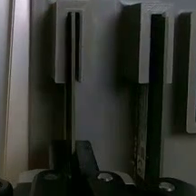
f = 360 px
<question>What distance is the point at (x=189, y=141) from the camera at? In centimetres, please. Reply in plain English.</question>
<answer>The point at (x=189, y=141) is at a depth of 19.3 cm.</answer>
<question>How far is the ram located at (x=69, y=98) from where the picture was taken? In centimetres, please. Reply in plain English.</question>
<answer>From where the picture was taken, the ram located at (x=69, y=98) is about 15.9 cm away.</answer>
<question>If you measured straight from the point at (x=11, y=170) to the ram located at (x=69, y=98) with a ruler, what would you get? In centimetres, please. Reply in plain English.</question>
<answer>The segment joining the point at (x=11, y=170) and the ram located at (x=69, y=98) has a length of 5.5 cm.</answer>
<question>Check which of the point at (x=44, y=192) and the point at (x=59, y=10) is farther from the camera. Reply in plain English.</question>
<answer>Comparing the point at (x=59, y=10) and the point at (x=44, y=192), the more distant object is the point at (x=59, y=10).</answer>
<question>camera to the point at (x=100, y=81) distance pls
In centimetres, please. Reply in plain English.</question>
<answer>The distance between the lens and the point at (x=100, y=81) is 17.7 cm.</answer>
